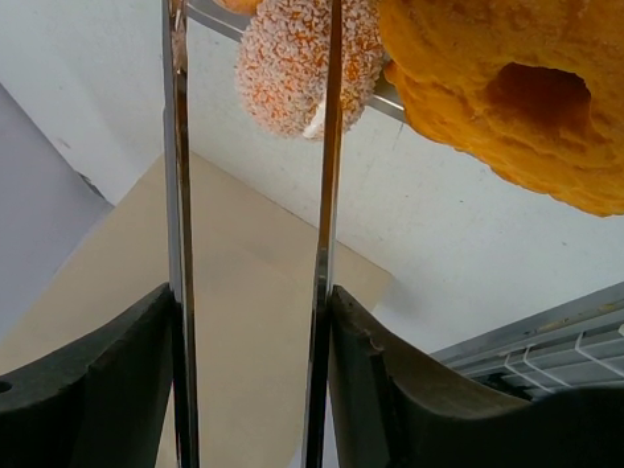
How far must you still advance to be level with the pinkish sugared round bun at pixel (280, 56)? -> Roughly 10.4 cm.
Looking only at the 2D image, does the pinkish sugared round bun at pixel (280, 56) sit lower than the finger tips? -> No.
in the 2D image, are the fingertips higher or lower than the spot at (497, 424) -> Higher.
